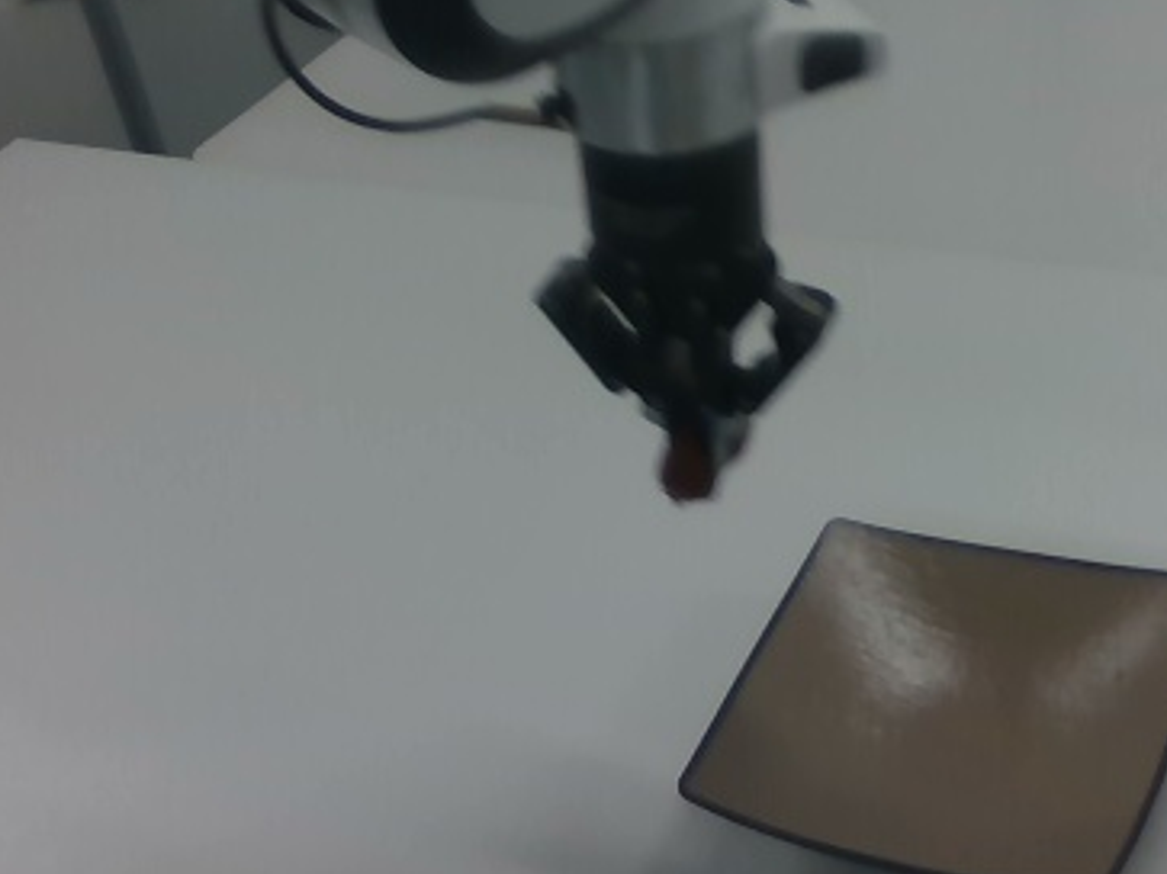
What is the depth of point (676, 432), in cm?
85.6
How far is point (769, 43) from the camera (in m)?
0.74
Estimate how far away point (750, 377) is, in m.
0.82
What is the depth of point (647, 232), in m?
0.77
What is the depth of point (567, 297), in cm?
83.7
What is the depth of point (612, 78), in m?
0.73
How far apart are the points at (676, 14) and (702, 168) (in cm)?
6.9
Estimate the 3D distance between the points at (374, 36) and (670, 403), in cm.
25.4
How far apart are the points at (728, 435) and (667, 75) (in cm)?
19.3
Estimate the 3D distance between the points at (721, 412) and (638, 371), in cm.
4.2
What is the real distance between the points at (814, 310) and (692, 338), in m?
0.05
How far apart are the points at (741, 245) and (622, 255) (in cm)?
4.8
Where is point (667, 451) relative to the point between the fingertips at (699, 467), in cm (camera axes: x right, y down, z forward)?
-1.5, -0.8, -1.3
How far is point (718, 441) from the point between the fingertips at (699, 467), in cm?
2.6
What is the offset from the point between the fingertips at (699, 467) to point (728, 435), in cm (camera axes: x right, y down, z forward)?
1.2, -1.6, -2.5
